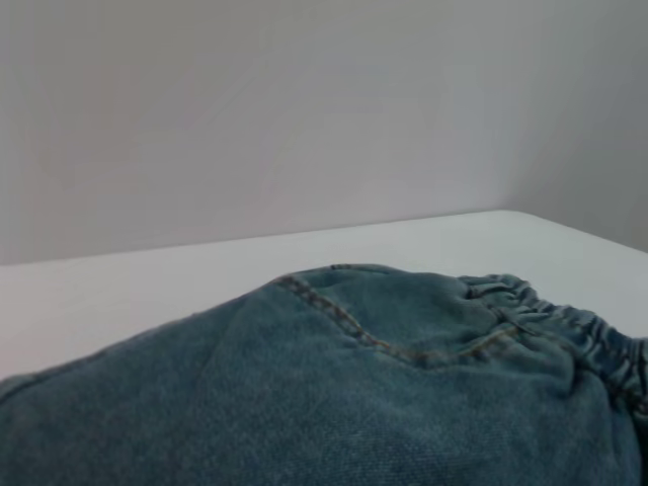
From the viewpoint of this photo, the spot at pixel x=342, y=227 is 569 millimetres away.
From the viewpoint of this photo, the spot at pixel x=643, y=136 is 935 millimetres away.
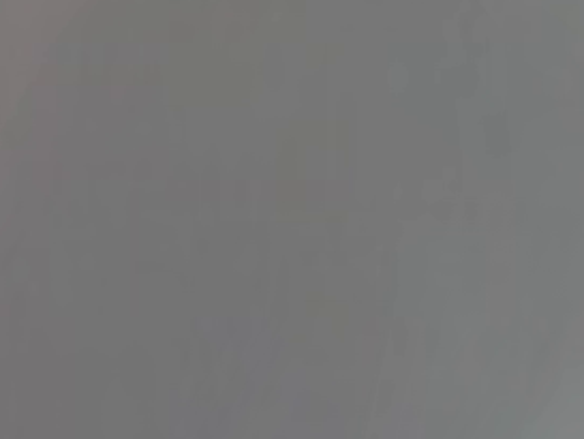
From the viewpoint of this photo, the spot at pixel x=486, y=219 is 487 millimetres away.
From the viewpoint of this photo, the spot at pixel x=223, y=148 is 398 millimetres away.
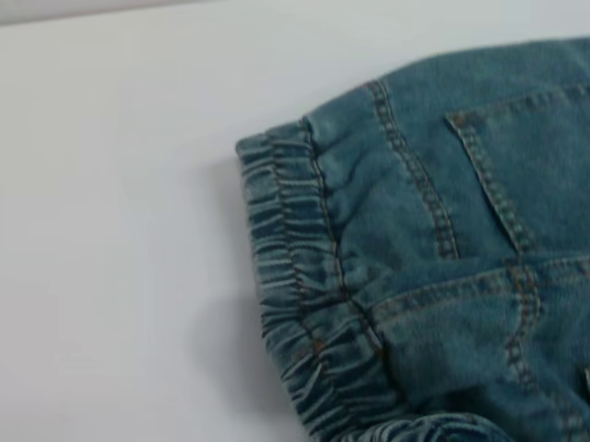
From the viewpoint of this photo, the spot at pixel x=417, y=110 is 337 millimetres away.
From the viewpoint of this photo, the spot at pixel x=320, y=319 is 272 millimetres away.
